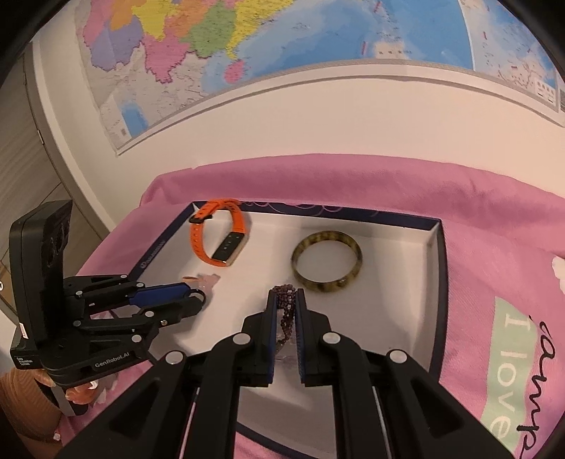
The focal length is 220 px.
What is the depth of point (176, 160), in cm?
38.3
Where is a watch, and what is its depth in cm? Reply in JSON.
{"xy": [228, 250], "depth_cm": 21.9}
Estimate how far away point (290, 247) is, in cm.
20.9
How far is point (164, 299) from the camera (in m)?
0.173
